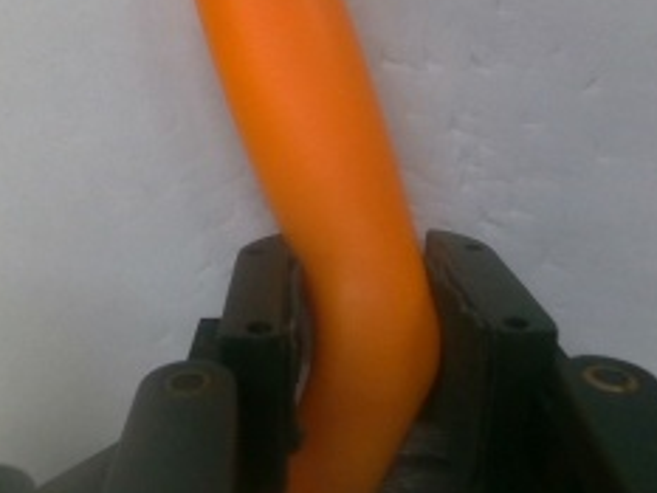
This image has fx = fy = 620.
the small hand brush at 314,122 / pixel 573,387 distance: 4.6cm
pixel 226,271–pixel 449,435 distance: 4.9cm
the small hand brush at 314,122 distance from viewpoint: 8.3cm
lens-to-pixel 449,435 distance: 8.2cm
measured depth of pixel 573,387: 6.6cm
